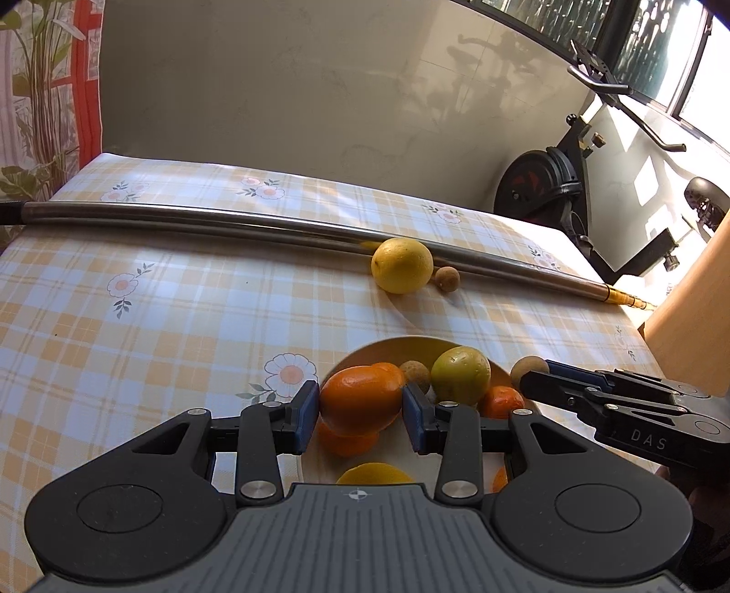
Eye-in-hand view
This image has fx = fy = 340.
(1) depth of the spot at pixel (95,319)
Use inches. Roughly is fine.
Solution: around 9 inches
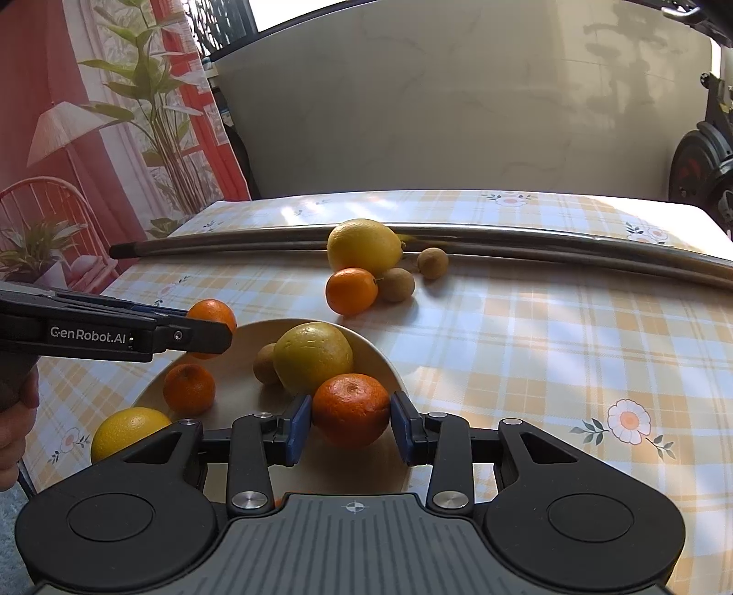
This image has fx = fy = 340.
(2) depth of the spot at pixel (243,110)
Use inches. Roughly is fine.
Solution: around 58 inches
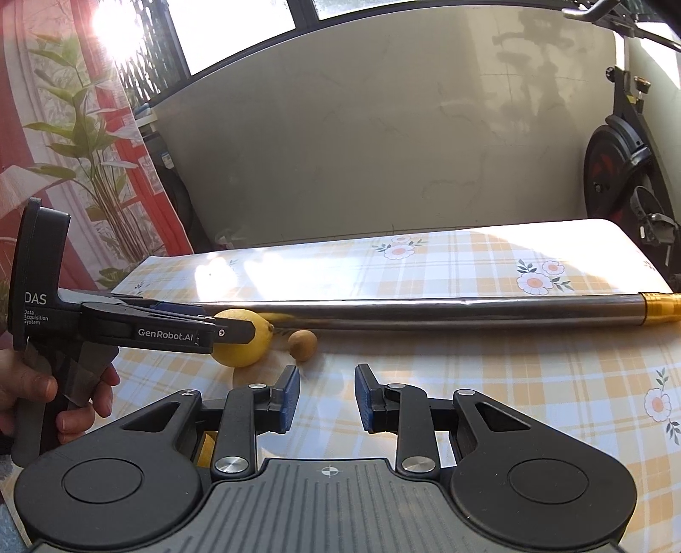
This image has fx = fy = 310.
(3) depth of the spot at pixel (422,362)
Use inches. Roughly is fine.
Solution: around 10 inches
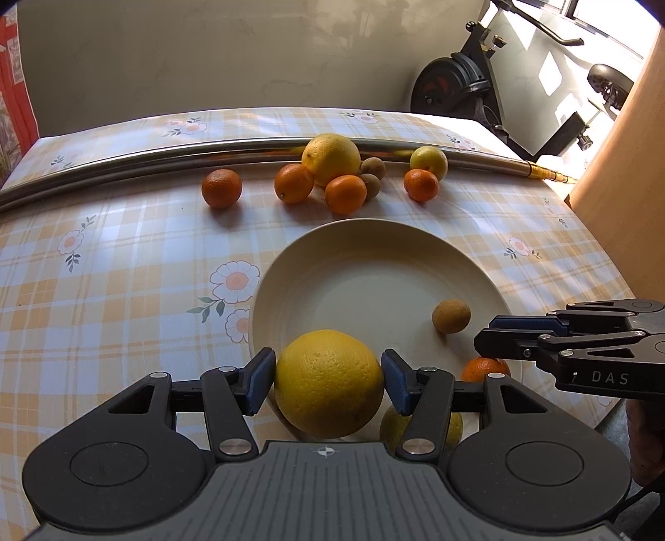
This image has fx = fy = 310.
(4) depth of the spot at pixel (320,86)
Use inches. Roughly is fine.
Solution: around 50 inches
